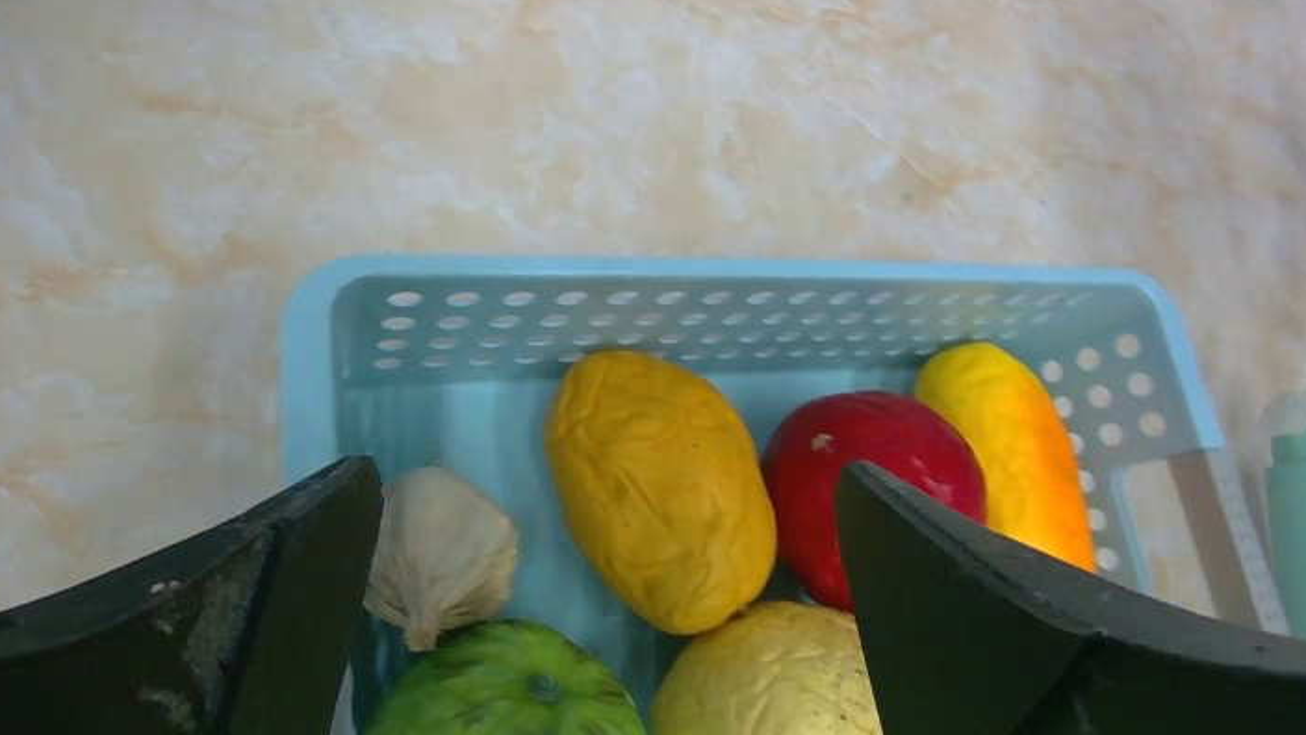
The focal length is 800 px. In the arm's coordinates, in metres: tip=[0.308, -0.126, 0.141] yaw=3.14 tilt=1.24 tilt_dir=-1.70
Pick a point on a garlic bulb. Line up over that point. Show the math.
Garlic bulb: at (442, 565)
Spot straight below the gripper: (500, 545)
Gap right in the image ≈ -0.016 m
Gap up in the image ≈ -0.007 m
Image right, in the arm's axes = (cos(yaw), sin(yaw)) = (cos(3.14), sin(3.14)) = (-1.000, 0.002)
Image up, in the arm's axes = (-sin(yaw), cos(yaw)) = (-0.002, -1.000)
Move = gap right × image right + gap up × image up = -0.016 × (-1.000, 0.002) + (-0.007) × (-0.002, -1.000) = (0.016, 0.007) m
Goal = tip + move = (0.308, -0.126) + (0.016, 0.007) = (0.324, -0.119) m
Distance to move = √(0.016² + 0.007²) = 0.017 m
Lined up to begin with (within 0.02 m)? 0.017 < 0.02, so yes
